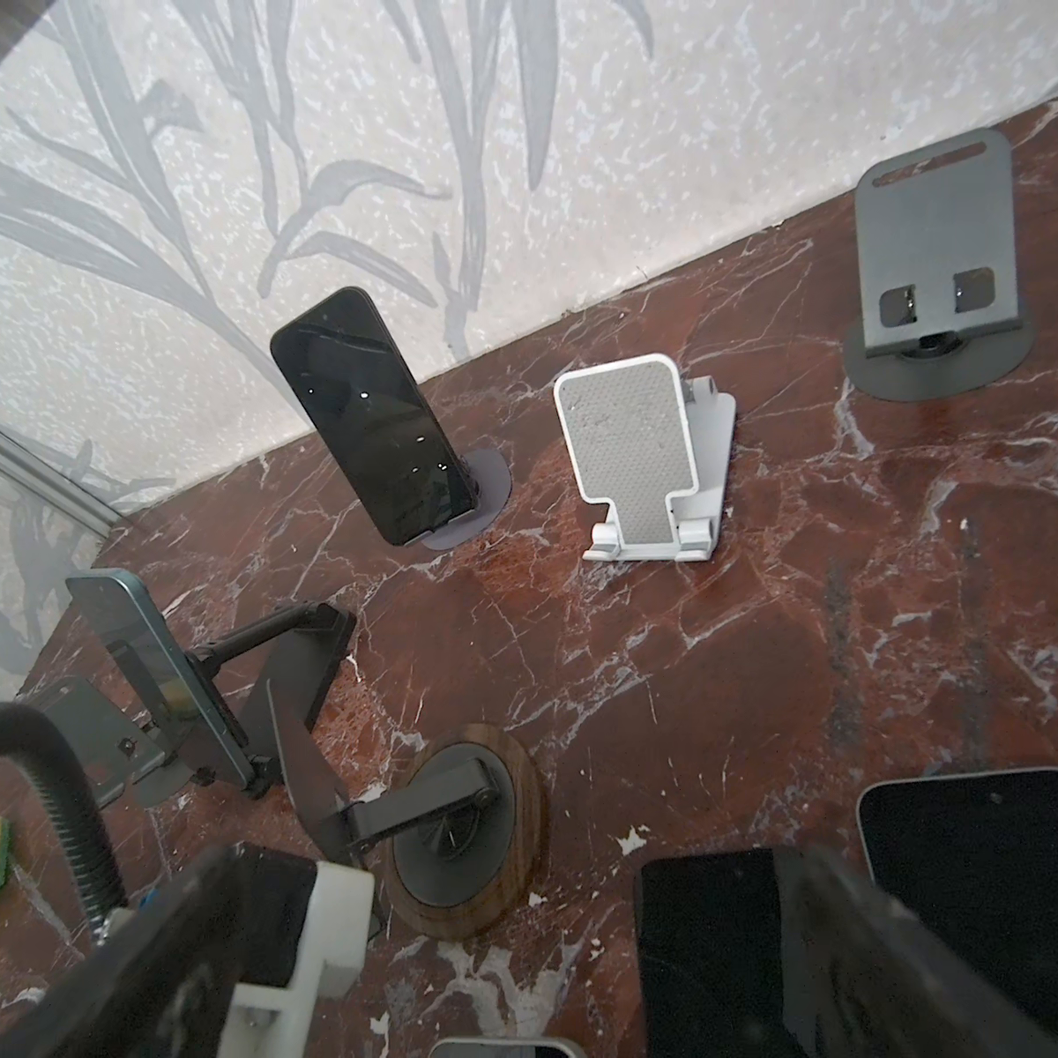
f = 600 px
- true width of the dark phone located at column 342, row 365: 2.8 in
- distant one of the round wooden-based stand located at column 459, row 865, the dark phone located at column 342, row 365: the dark phone
